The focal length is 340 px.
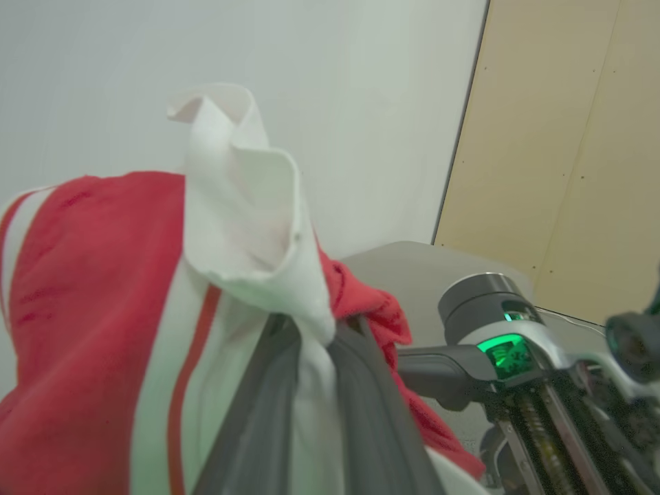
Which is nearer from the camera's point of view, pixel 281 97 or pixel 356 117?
pixel 281 97

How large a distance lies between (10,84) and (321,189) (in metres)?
0.626

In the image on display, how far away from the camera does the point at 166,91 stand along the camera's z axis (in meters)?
0.504

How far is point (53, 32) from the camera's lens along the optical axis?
0.371m

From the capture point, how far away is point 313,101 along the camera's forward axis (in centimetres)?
76.5

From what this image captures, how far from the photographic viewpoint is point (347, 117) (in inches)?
34.16

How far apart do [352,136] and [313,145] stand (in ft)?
0.449

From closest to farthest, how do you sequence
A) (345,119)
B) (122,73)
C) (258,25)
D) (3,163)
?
(3,163)
(122,73)
(258,25)
(345,119)

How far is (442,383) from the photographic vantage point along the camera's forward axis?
0.459 feet

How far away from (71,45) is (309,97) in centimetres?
46.4

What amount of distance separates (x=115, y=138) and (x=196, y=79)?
16.8 cm

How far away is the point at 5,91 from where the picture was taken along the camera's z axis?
0.351 meters

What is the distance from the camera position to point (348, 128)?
0.878 metres

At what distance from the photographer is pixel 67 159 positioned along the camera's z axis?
42.4 cm

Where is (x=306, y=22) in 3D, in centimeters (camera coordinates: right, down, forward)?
(-4.9, -47.6, 68.5)

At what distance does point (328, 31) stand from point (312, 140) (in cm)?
24.2

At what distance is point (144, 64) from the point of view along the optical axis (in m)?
0.467

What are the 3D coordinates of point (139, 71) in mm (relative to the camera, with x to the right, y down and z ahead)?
(-277, -256, 465)

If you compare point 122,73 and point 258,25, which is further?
point 258,25

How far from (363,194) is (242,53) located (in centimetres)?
51.6

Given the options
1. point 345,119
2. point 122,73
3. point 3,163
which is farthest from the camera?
point 345,119

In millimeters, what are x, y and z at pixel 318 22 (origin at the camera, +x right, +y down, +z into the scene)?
(-24, -492, 710)

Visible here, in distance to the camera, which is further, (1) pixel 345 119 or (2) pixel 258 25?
(1) pixel 345 119
